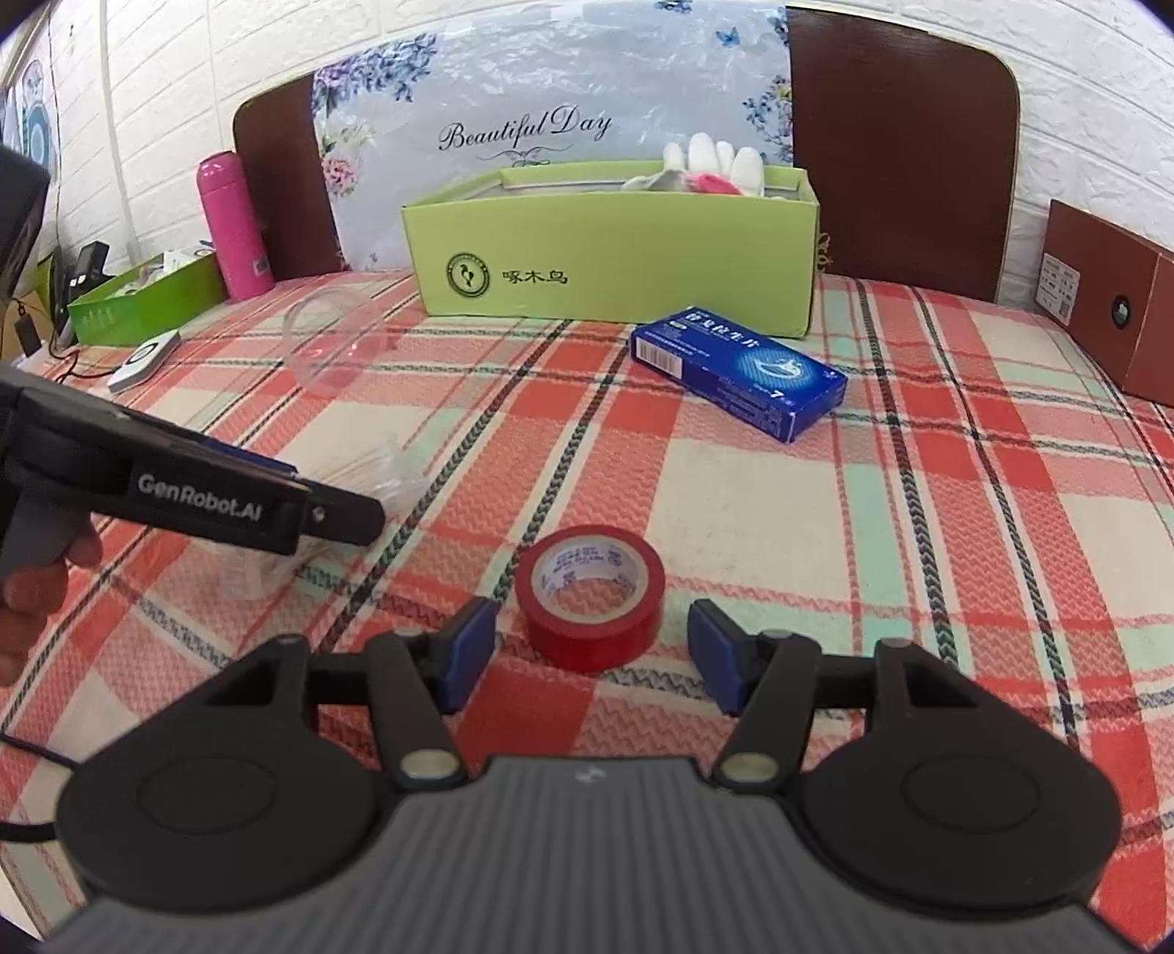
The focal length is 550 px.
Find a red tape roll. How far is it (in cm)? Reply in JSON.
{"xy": [585, 643], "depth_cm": 15.1}
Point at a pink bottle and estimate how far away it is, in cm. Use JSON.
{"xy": [221, 187], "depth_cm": 46.9}
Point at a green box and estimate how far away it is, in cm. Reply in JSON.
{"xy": [552, 240], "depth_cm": 32.5}
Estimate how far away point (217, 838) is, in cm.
3.6
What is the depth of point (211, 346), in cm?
42.1
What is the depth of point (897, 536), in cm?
19.2
